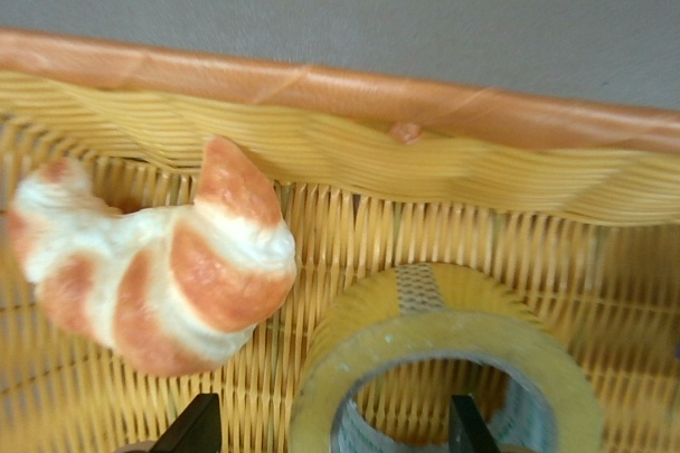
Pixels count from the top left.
If only the croissant toy can be moved, which way, right or left, should it go in the camera image to line up with the gripper? right
From the camera, which is not to the right of the other, the tape or the croissant toy? the croissant toy
